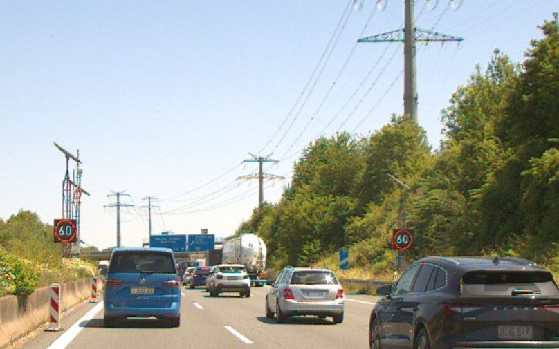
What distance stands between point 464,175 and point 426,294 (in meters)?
52.1

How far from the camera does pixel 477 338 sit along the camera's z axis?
44.2 ft

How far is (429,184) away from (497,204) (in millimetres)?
15890

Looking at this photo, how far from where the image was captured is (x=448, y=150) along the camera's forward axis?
247 feet

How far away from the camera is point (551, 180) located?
54135mm

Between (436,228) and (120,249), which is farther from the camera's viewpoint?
(436,228)

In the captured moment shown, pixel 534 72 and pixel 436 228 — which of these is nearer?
pixel 534 72

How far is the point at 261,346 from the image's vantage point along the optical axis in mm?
20429

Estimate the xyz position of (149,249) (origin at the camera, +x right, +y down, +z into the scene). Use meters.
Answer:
(-3.12, 1.70, 26.53)

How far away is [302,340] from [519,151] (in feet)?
136

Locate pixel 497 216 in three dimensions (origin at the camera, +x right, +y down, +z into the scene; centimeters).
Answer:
(1101, 207, 5796)

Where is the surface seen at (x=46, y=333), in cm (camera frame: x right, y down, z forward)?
(-499, 323, 2341)

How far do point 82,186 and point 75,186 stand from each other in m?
0.42

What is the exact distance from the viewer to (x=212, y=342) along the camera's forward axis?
21.6m

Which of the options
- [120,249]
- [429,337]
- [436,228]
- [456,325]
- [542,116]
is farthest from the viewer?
[436,228]

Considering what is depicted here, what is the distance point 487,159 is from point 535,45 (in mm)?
7759

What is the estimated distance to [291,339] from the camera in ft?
74.0

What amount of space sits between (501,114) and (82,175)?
27068 mm

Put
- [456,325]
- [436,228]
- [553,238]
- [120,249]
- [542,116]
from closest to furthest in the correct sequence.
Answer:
[456,325], [120,249], [553,238], [542,116], [436,228]

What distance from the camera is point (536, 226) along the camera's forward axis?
5468cm

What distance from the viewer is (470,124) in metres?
80.8

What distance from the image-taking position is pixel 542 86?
59249 mm

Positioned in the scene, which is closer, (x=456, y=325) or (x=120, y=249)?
(x=456, y=325)
